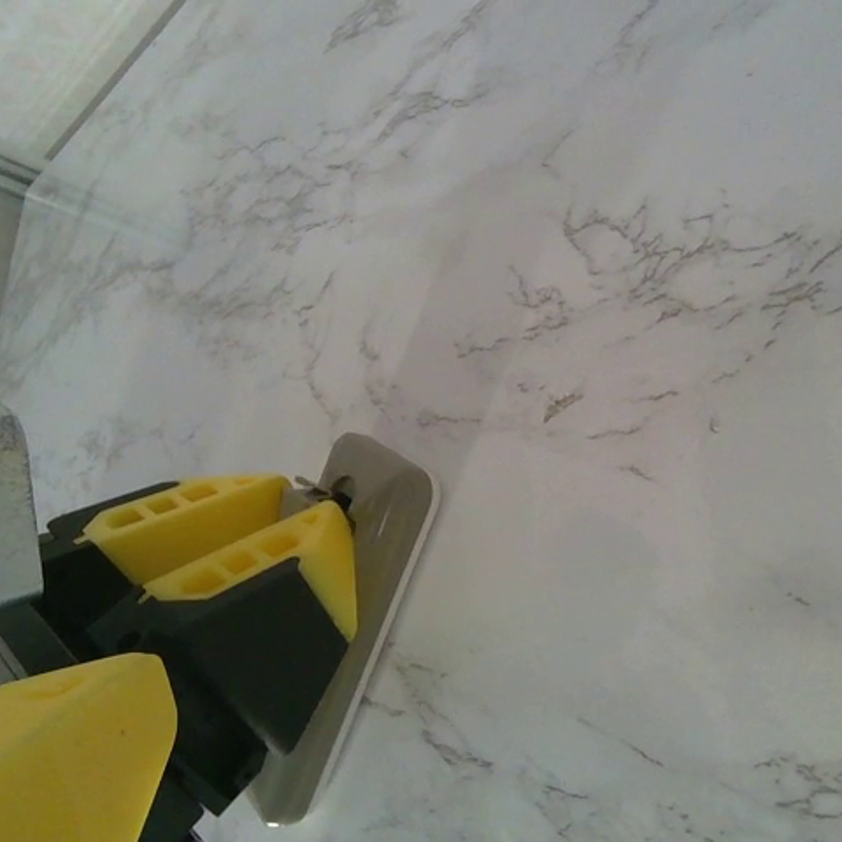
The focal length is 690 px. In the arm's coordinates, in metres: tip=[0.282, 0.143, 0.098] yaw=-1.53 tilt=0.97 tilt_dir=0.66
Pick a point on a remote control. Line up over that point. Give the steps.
Remote control: pixel (393, 500)
Where the gripper would land: (756, 676)
Gap right in the picture ≈ -0.105 m
Gap up in the picture ≈ 0.051 m
Picture right, in the arm's axes = (cos(yaw), sin(yaw)) = (cos(-1.53), sin(-1.53)) = (0.041, -0.999)
Picture up, in the arm's axes = (-sin(yaw), cos(yaw)) = (0.999, 0.041)
Move = gap right * picture right + gap up * picture up = -0.105 * (0.041, -0.999) + 0.051 * (0.999, 0.041) = (0.047, 0.107) m
Target = tip + move = (0.282, 0.143) + (0.047, 0.107) = (0.329, 0.250) m
Distance to move = sqrt(0.047^2 + 0.107^2) = 0.117 m
Lined up already (within 0.02 m)? 0.117 >= 0.02, so no
